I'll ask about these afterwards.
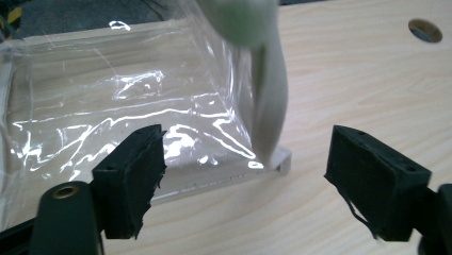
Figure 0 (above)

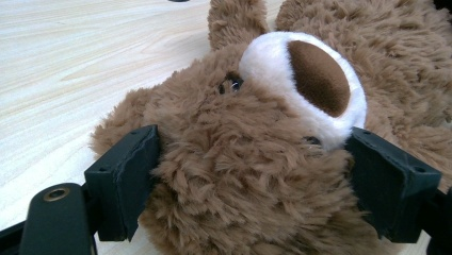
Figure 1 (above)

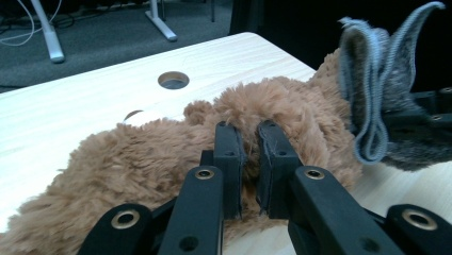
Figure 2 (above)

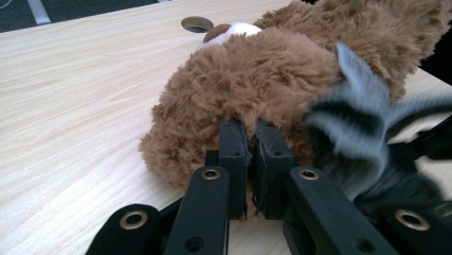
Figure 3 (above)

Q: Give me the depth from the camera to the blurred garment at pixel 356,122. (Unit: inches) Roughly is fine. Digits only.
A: 4
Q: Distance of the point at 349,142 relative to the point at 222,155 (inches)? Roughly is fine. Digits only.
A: 2
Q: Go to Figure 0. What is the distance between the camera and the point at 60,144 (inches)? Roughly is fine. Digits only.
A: 8
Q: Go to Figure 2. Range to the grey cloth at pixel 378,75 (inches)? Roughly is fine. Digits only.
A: 7
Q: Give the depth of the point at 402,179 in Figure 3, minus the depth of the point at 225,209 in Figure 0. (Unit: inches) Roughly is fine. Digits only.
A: -3
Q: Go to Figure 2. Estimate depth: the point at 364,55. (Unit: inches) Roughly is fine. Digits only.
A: 7
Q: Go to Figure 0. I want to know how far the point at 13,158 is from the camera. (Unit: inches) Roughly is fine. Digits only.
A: 8
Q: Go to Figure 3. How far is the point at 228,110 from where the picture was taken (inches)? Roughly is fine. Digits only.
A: 4
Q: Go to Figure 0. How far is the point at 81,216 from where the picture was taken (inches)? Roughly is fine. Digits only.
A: 2
